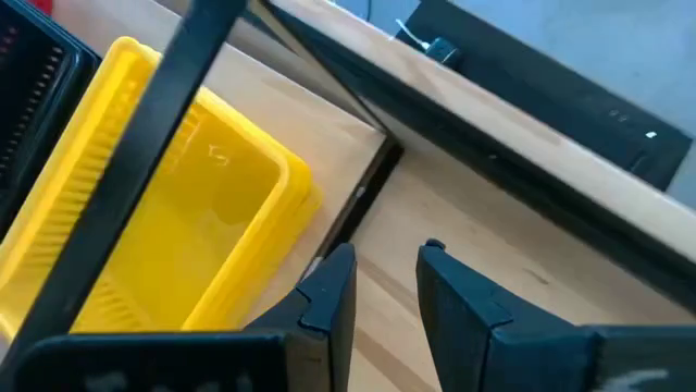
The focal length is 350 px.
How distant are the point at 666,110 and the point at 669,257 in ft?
3.47

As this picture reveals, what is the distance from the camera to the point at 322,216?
7.91 inches

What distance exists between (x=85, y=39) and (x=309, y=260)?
0.27 meters

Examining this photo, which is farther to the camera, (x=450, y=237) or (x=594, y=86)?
(x=594, y=86)

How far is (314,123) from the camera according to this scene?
0.682 feet

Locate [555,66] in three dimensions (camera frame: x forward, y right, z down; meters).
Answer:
(0.540, 0.308, -0.200)

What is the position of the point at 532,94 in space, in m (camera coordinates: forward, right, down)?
(0.546, 0.275, -0.159)

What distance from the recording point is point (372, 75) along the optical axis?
229 mm

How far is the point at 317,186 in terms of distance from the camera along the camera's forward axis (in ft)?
0.66

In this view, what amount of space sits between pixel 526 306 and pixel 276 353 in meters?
0.05

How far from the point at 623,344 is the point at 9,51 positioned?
357mm

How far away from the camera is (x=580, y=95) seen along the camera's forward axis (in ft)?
1.73

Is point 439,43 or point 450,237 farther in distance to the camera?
point 439,43

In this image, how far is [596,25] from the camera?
1.01 meters

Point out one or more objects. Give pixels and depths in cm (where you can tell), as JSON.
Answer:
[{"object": "black rail", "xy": [504, 166], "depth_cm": 20.3}, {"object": "yellow basket", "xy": [163, 218]}]

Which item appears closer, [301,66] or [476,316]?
[476,316]

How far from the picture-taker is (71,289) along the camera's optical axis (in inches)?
2.84

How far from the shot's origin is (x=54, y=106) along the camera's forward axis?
25.7cm
